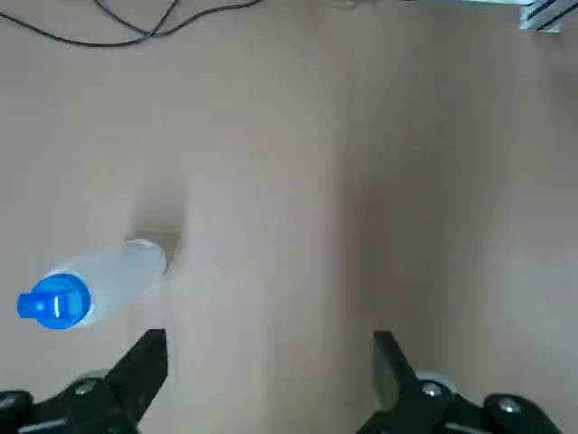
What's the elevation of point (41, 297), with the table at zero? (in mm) Its height is 242 millimeters.
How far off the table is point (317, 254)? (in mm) It's 0 millimeters up.
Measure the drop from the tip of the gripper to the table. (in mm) The drop is 478 millimeters.
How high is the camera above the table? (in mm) The camera is at 631 millimeters.
